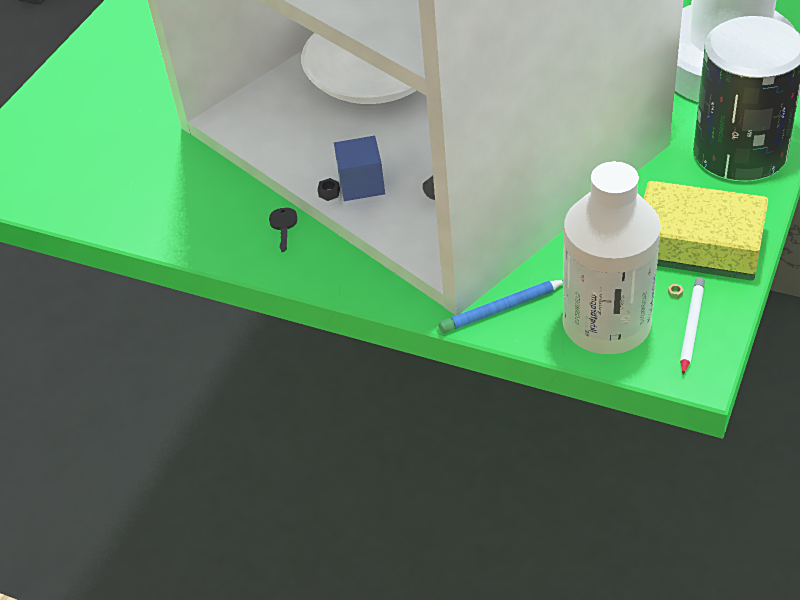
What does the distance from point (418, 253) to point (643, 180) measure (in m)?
0.198

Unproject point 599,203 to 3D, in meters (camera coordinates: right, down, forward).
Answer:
(0.129, -0.062, 0.824)

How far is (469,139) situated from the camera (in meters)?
0.835

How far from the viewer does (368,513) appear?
1554 mm

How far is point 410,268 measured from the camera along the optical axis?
95.7 cm

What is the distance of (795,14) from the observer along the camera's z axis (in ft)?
3.785

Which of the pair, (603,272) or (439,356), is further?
(439,356)

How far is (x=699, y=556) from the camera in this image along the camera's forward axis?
1.477 metres

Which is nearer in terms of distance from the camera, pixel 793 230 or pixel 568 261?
pixel 568 261

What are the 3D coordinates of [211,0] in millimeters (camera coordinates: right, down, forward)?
(-155, -246, 1049)

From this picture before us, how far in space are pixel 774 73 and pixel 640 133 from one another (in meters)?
0.115

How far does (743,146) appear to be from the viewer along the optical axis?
98.0 centimetres

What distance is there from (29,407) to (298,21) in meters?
1.006

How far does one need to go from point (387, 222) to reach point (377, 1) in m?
0.197

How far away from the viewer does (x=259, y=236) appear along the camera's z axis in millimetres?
1013

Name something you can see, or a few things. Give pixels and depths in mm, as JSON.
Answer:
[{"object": "pen", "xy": [498, 306], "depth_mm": 930}]

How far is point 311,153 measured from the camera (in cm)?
105.6

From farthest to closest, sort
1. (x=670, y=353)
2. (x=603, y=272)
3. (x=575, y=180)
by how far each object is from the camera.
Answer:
(x=575, y=180) → (x=670, y=353) → (x=603, y=272)
